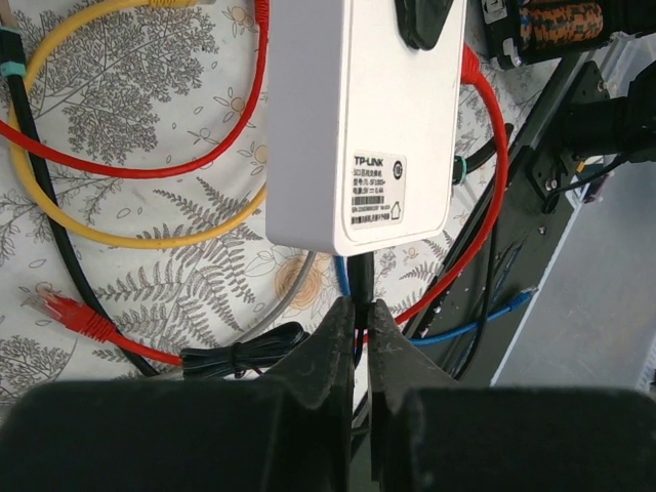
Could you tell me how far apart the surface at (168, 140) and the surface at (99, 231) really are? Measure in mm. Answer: 72 mm.
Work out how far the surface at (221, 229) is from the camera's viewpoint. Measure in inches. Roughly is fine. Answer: 11 in.
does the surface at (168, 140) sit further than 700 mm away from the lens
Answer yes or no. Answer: No.
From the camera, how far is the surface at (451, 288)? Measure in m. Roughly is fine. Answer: 0.43 m.
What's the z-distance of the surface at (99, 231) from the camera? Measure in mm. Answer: 255 mm.
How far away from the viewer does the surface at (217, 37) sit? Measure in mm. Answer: 302 mm.
